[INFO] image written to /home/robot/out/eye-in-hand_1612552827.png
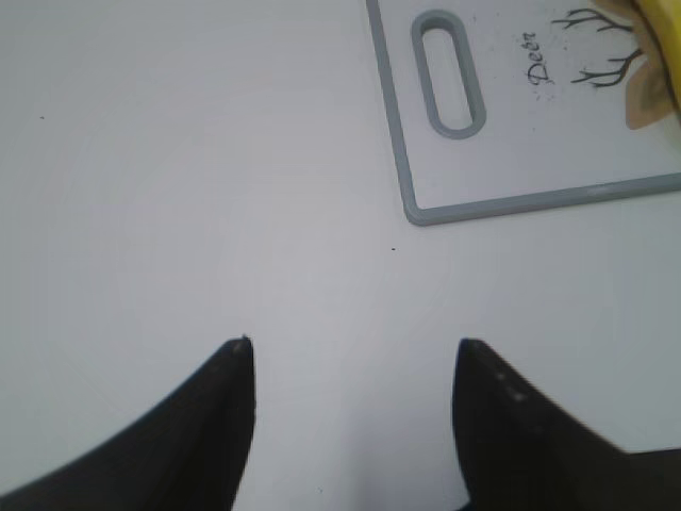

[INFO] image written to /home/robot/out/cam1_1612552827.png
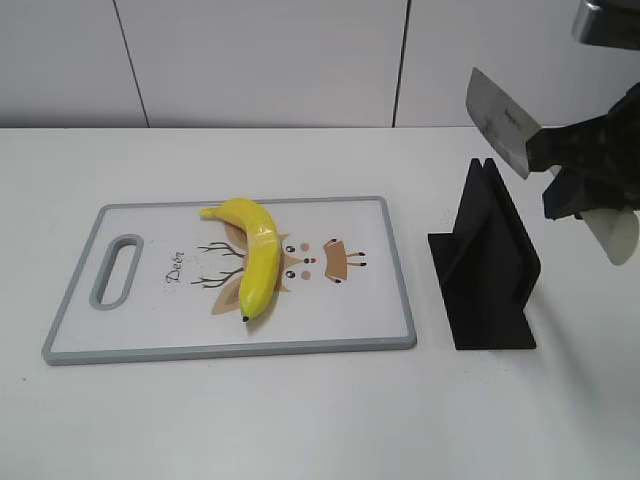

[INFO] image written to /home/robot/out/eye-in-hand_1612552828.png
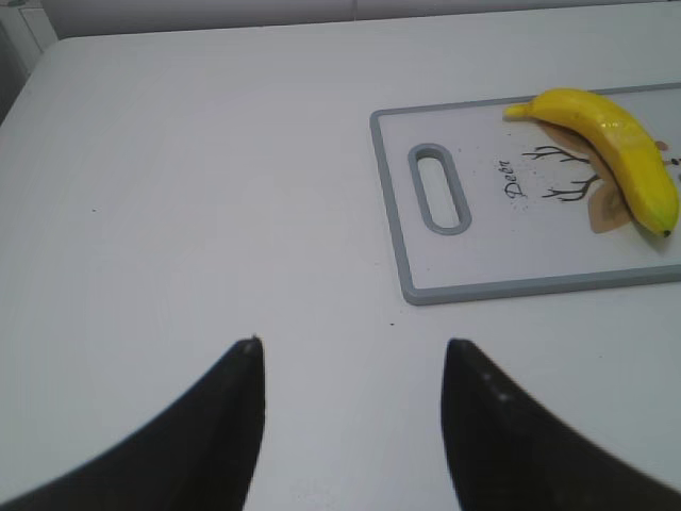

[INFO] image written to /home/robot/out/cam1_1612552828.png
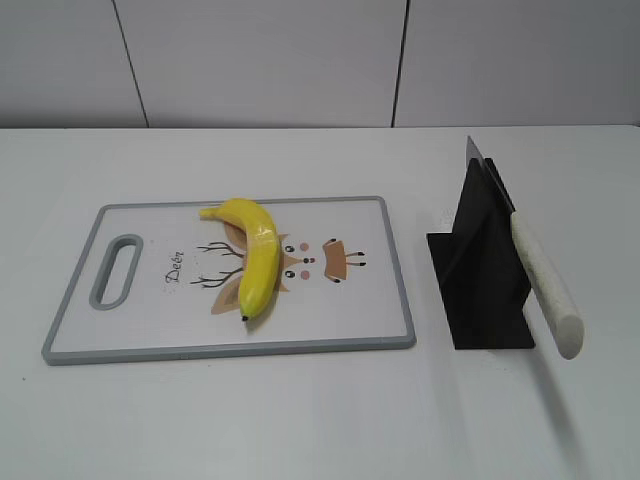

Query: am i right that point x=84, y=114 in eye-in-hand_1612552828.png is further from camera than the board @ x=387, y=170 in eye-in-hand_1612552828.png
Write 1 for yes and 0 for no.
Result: 1
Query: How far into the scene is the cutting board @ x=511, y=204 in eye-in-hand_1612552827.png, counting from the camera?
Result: Looks like 13.6 inches.
